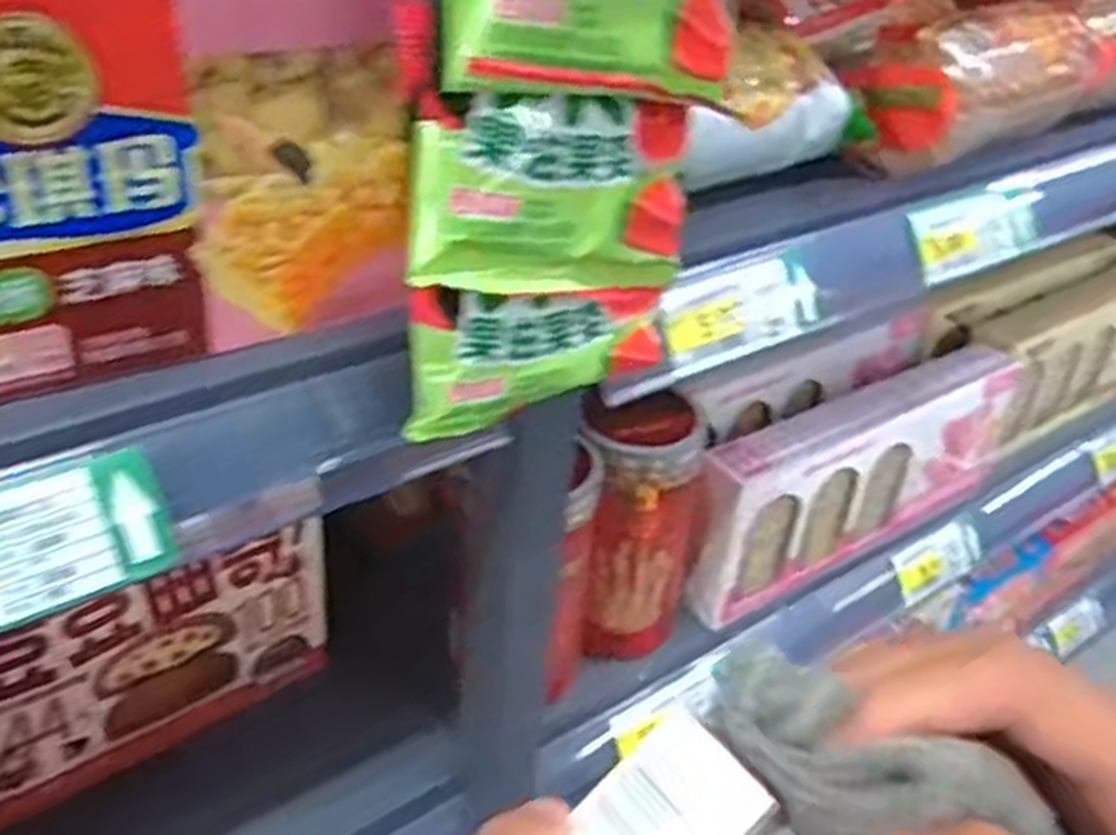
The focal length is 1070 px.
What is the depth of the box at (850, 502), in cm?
69.3
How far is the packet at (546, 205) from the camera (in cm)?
31.7
